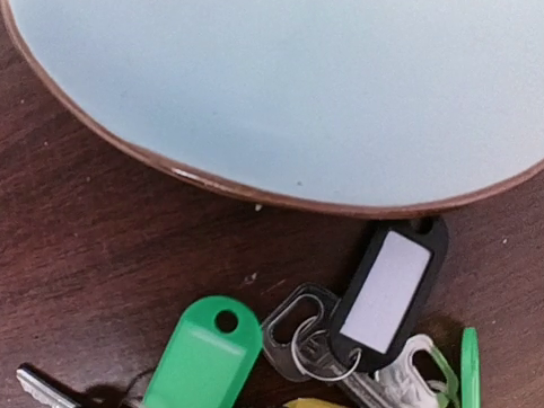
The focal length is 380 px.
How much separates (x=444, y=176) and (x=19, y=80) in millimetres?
122

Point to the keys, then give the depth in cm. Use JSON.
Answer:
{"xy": [199, 373], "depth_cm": 9.0}

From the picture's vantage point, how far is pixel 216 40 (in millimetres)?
90

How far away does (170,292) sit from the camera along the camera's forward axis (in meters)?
0.096

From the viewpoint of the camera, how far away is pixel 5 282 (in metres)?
0.093

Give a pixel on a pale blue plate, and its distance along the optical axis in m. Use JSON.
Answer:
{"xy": [298, 63], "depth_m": 0.091}

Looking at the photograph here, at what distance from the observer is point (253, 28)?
3.61 inches

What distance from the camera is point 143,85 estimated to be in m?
0.080

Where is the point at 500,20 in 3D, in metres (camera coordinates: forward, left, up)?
(0.094, -0.070, 0.056)

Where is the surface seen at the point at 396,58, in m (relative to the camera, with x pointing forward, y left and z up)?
(0.093, -0.033, 0.039)

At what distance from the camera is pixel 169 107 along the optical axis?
0.261 feet

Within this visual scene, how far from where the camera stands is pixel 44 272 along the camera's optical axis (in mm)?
94

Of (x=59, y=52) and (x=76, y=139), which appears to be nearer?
(x=59, y=52)

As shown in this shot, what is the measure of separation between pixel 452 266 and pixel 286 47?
0.248ft

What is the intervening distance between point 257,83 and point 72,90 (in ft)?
0.139

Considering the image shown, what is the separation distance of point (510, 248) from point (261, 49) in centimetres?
9.4

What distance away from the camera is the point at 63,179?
96 mm

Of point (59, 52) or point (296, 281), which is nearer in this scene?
point (59, 52)
